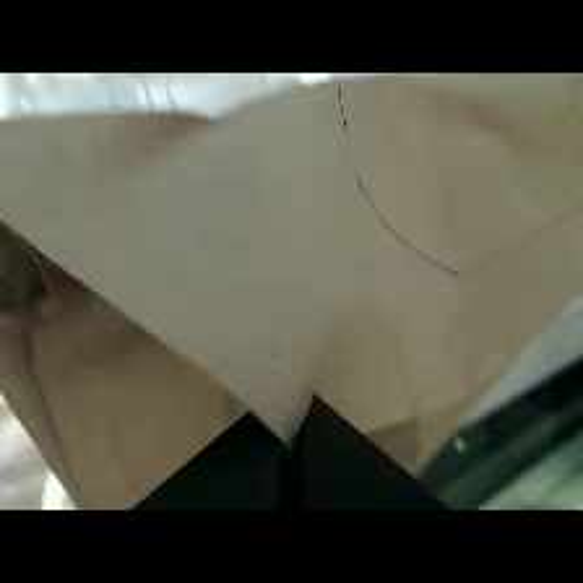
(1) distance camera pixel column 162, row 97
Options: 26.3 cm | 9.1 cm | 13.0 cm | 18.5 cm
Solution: 26.3 cm
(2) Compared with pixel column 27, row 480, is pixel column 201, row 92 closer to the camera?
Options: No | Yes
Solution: No
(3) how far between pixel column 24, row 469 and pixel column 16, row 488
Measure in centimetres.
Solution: 0.7 cm
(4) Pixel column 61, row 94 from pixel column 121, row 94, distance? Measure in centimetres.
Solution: 2.4 cm
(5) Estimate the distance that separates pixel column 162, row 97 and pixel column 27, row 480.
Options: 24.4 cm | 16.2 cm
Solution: 16.2 cm
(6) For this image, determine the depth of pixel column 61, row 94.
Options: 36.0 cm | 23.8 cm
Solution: 23.8 cm
